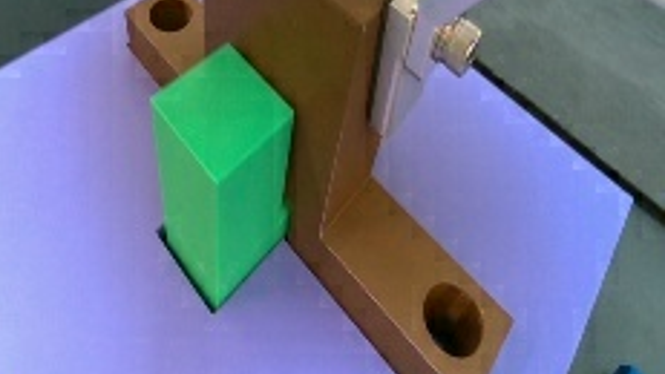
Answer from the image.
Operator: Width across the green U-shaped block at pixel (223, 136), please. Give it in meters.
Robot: 0.040
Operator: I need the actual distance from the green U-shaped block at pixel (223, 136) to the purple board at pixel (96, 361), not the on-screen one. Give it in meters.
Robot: 0.070
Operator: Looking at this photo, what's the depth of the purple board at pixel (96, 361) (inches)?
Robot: 5.6
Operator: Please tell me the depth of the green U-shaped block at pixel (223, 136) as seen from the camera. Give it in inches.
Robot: 5.0
